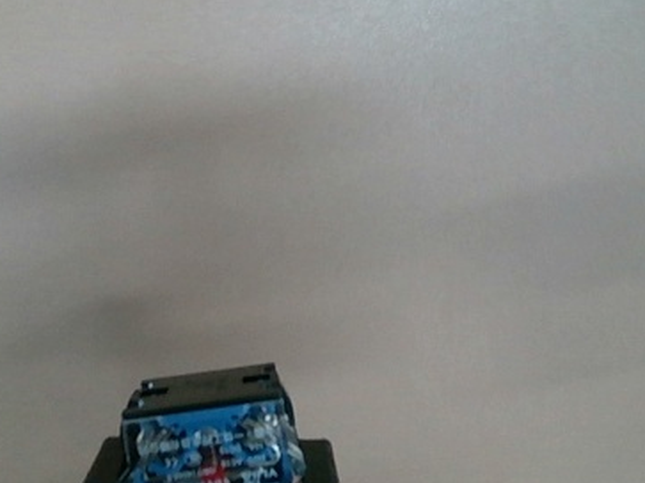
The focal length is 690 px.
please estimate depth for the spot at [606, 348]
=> I'd estimate 28.7 cm.
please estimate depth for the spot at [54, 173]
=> I'd estimate 25.7 cm.
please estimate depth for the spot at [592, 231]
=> I'd estimate 27.4 cm.
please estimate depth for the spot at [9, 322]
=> I'd estimate 27.3 cm.
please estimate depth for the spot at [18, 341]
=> I'd estimate 27.5 cm.
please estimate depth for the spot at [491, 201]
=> I'd estimate 26.9 cm.
